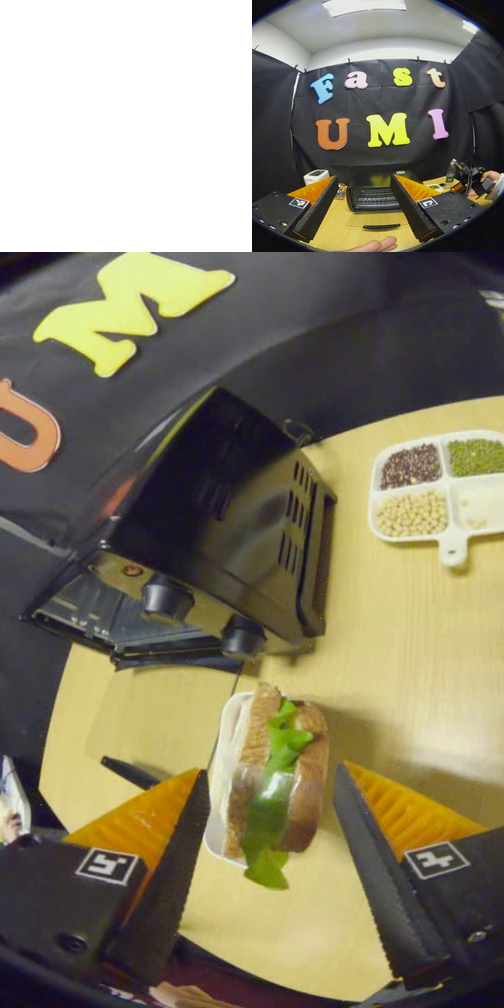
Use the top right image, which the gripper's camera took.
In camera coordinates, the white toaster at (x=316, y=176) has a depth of 50 cm.
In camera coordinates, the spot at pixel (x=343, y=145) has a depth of 81 cm.
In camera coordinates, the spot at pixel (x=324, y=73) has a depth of 95 cm.
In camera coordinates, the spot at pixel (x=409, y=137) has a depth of 84 cm.
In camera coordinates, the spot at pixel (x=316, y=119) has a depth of 85 cm.
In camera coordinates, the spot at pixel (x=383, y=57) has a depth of 107 cm.
